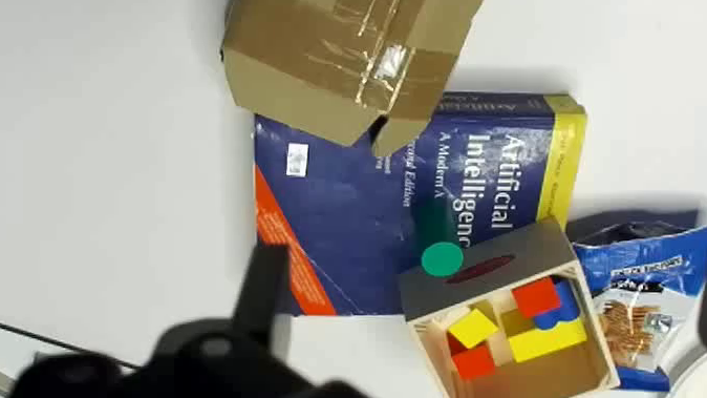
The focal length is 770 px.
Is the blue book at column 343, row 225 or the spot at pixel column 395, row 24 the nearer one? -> the spot at pixel column 395, row 24
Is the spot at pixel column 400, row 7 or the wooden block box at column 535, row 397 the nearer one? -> the spot at pixel column 400, row 7
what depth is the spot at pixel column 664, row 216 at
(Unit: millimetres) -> 656 mm
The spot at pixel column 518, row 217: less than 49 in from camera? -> yes
